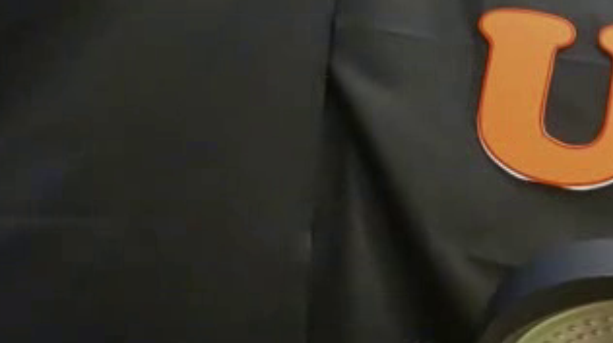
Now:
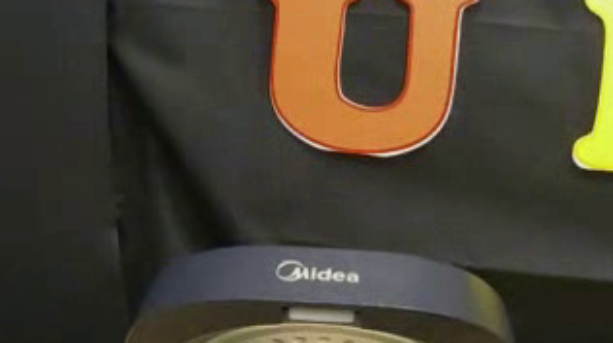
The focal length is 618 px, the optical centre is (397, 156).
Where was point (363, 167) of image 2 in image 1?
[555, 198]
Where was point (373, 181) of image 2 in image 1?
[561, 210]
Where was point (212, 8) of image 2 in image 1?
[428, 39]
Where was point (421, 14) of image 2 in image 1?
out of view
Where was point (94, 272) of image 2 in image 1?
[280, 271]
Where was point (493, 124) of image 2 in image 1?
out of view
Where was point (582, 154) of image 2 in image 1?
out of view
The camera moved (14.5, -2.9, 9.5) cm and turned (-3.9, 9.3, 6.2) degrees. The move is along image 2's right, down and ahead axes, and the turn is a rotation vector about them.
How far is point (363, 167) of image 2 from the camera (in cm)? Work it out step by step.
Match in image 1: (555, 198)
Lens distortion: too large to triangulate
Depth ≈ 88.8 cm
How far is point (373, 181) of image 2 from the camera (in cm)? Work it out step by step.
Match in image 1: (561, 210)
Lens distortion: too large to triangulate
Depth ≈ 88.6 cm
